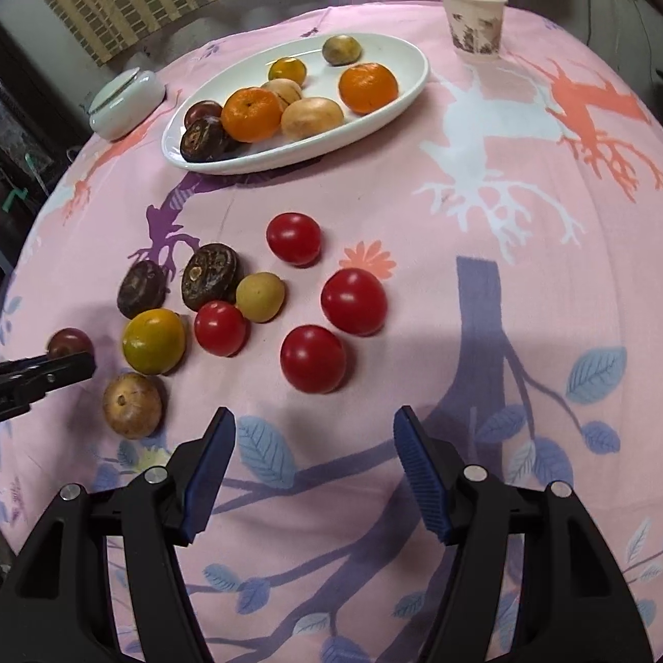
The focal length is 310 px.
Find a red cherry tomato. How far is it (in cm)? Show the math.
Location: (313, 358)
Opposite edges: (279, 359), (347, 359)
Size in pixels = 347 - 279 = 68 px
Real size ≈ 3.0 cm
Distance from the camera = focal length × real size / size in pixels = 310 × 3.0 / 68 = 13.7 cm
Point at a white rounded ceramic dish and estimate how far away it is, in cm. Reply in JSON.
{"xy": [126, 104], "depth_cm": 31.3}
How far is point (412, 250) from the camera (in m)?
0.163
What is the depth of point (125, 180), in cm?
28.9
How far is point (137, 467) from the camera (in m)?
0.169
